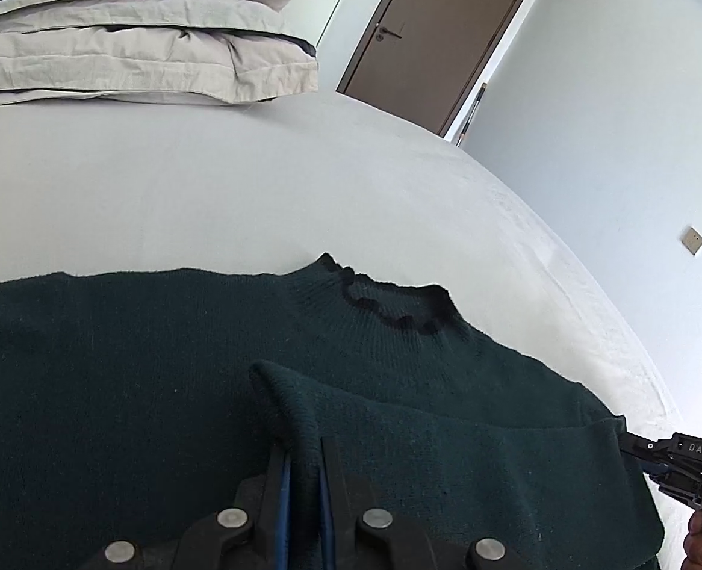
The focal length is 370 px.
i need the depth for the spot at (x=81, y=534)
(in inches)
Measured from the camera, the spot at (x=81, y=534) is 3 inches away.
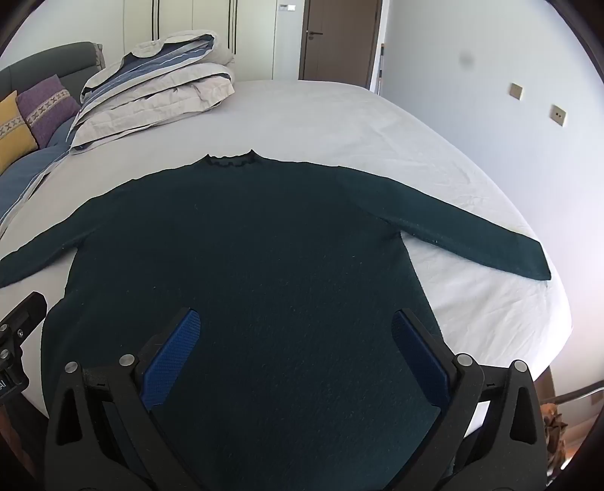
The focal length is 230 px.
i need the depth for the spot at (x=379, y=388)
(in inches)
Measured from the camera, the spot at (x=379, y=388) is 8 inches away.
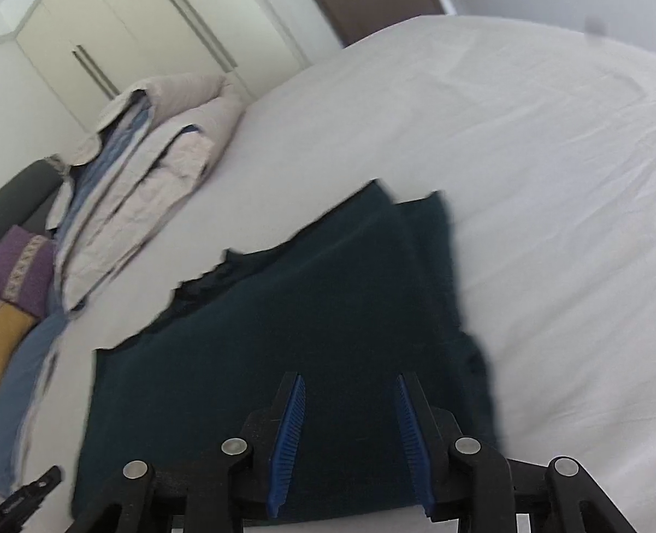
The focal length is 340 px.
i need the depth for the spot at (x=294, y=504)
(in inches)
Measured from the camera, the spot at (x=294, y=504) is 6 inches away.
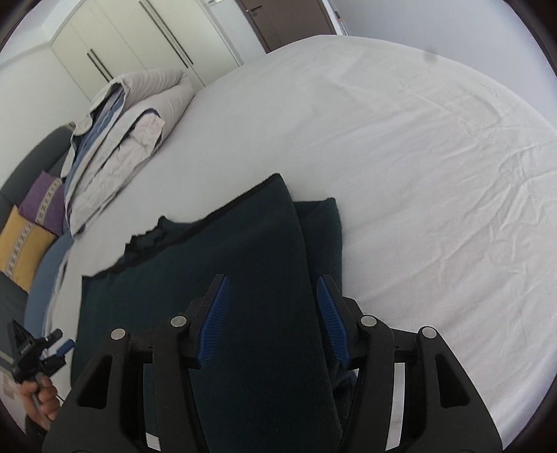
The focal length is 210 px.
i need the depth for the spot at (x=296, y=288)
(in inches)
Measured from the camera, the spot at (x=296, y=288) is 5 inches away.
